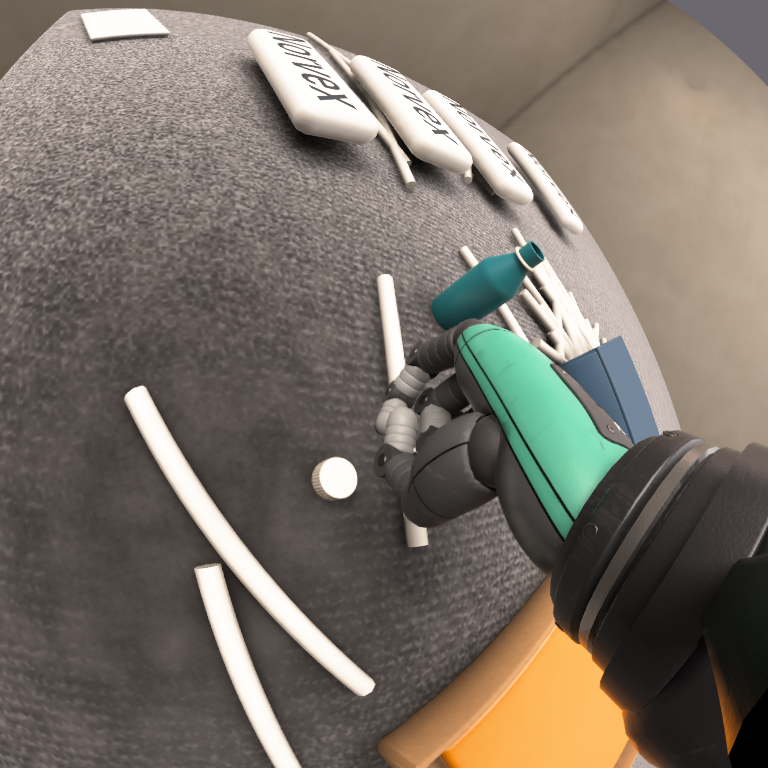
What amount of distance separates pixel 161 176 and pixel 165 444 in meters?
0.25

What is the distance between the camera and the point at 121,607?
4.93 inches

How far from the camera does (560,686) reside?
0.781 feet

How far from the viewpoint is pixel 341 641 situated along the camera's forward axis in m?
0.19

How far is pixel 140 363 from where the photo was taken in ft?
0.60

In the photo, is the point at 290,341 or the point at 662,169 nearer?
the point at 290,341

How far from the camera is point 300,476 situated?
0.723 ft

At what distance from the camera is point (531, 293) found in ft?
1.69

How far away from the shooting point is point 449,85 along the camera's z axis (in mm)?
1427

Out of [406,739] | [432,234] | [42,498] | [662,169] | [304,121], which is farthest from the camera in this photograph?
[662,169]

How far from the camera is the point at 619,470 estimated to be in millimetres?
61

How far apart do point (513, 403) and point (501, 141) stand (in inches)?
56.59

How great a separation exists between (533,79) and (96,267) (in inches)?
98.28

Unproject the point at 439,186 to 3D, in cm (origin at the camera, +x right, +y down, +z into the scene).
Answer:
(9.3, -33.2, 51.8)

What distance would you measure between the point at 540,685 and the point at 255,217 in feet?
1.72

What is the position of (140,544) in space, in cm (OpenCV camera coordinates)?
(-13.6, 9.0, 14.7)

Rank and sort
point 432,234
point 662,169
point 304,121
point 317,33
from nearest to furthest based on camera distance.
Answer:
point 304,121
point 432,234
point 317,33
point 662,169

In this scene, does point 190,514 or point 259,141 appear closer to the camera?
point 190,514

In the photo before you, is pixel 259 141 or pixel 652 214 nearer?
pixel 259 141

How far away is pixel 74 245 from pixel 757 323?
7.667 ft

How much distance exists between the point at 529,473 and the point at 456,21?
6.598 feet

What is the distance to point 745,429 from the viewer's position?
45.57 inches

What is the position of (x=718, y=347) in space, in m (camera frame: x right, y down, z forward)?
(1.783, -0.195, 1.244)
